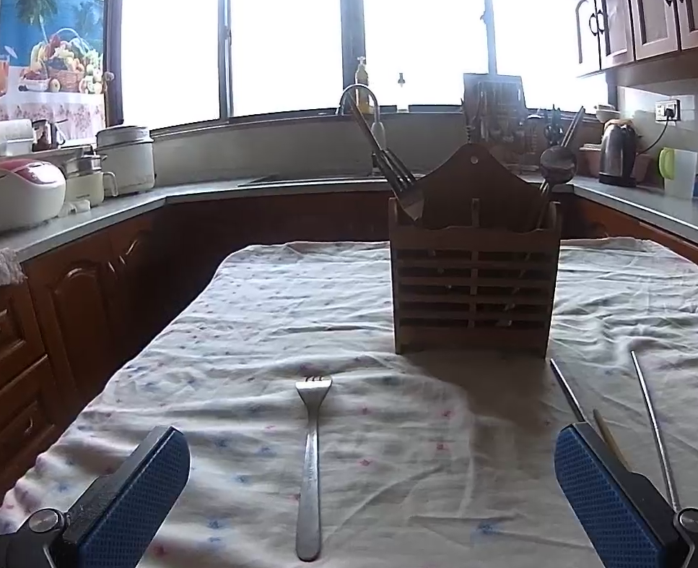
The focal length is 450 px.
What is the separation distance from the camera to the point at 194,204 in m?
1.48

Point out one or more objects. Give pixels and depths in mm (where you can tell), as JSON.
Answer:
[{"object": "rice cooker", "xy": [17, 194], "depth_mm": 1011}, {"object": "steel fork", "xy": [310, 462], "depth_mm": 263}, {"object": "broad bright window", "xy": [359, 14]}, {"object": "utensil holder", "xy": [475, 287], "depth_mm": 369}]

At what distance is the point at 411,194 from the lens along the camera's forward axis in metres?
0.36

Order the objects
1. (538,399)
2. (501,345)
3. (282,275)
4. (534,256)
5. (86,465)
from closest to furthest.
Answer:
(86,465), (538,399), (534,256), (501,345), (282,275)

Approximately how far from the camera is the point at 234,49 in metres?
2.03

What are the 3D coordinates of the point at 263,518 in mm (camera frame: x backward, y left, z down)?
(-216, 48, 127)

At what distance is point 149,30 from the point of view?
2001 millimetres

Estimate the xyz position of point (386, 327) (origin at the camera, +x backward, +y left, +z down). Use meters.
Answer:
(-0.454, -0.038, 0.045)

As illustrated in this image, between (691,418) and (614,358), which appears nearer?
(691,418)

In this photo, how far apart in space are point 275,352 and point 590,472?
350 millimetres

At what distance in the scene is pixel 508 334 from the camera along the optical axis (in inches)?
14.84

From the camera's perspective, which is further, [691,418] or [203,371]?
[203,371]

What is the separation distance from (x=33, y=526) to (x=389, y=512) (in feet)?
0.64

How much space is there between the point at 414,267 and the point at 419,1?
204.5cm

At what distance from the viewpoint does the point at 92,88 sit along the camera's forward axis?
1.90 meters

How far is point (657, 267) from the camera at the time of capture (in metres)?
0.60

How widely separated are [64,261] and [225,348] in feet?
2.74

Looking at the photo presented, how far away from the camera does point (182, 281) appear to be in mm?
1580
